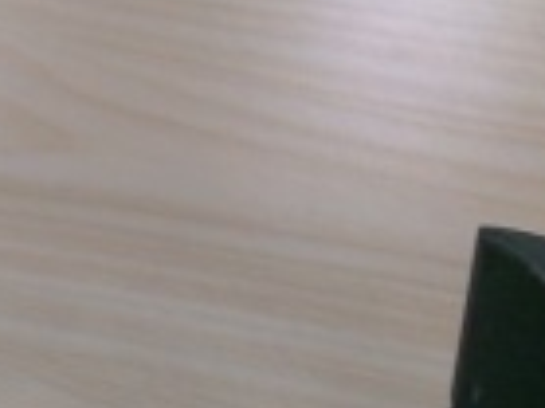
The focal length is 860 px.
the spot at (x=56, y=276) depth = 6.4 inches
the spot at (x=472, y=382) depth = 4.2 inches
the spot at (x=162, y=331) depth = 6.3 inches
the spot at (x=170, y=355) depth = 6.2 inches
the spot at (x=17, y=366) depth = 5.9 inches
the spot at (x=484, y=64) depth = 8.9 inches
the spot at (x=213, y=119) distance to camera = 7.8 inches
